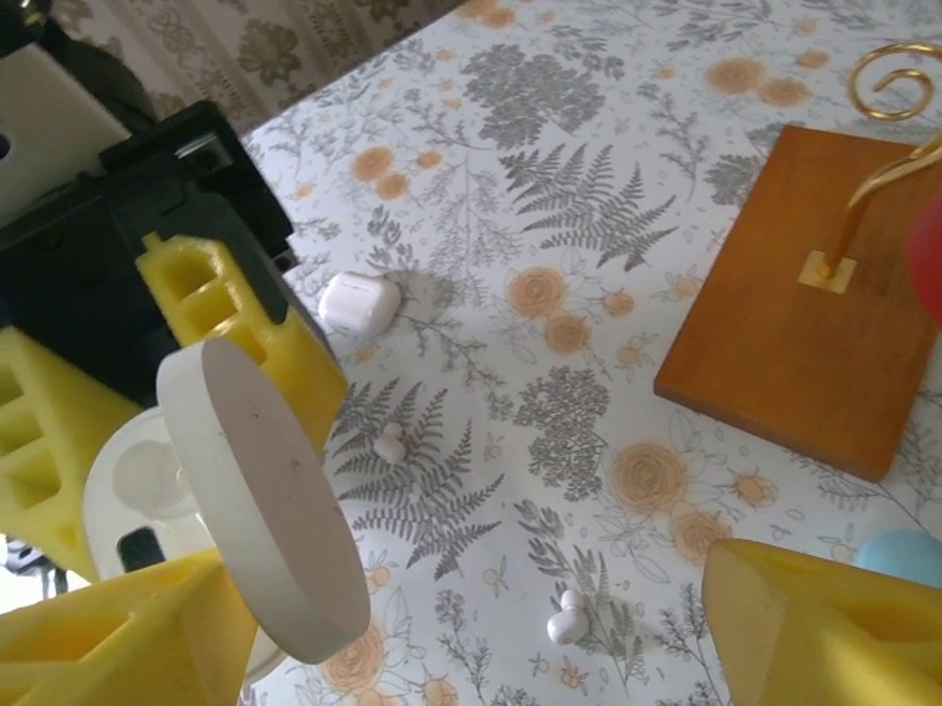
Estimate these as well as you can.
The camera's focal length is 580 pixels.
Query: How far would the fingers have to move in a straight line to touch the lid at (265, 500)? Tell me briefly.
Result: Something like 1.4 inches.
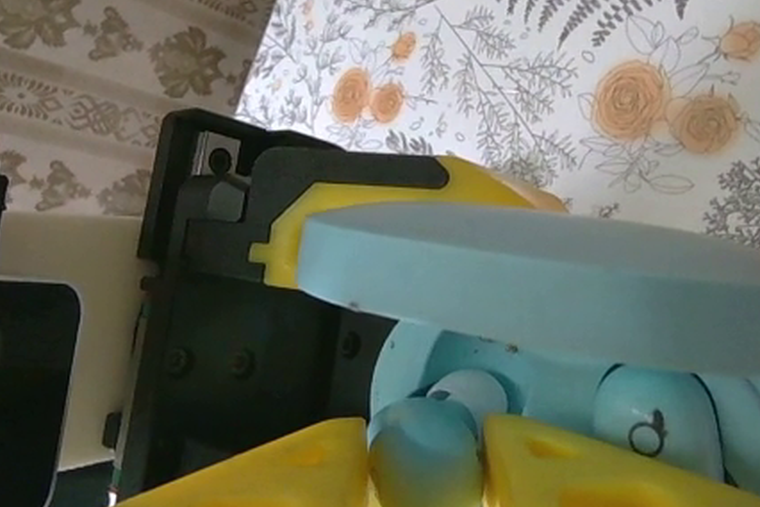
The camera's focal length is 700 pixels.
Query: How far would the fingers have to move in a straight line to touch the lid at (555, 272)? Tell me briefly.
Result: Something like 1.5 inches.
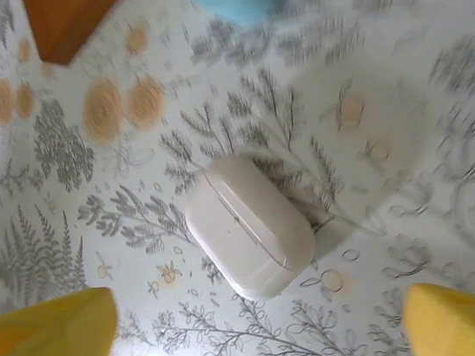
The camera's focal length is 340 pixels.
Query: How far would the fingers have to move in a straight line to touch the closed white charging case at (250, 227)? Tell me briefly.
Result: Something like 1.6 inches.
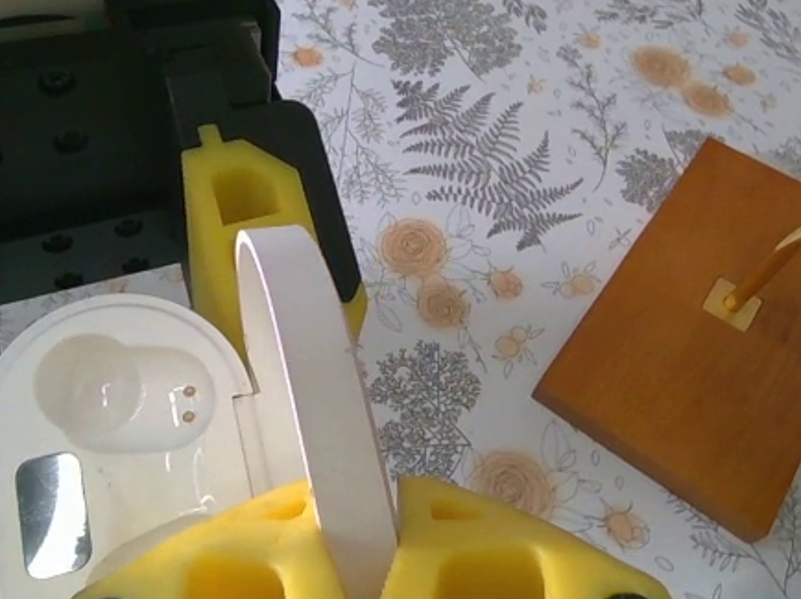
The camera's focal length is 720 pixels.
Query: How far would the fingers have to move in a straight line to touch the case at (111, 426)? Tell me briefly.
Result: Something like 1.5 inches.
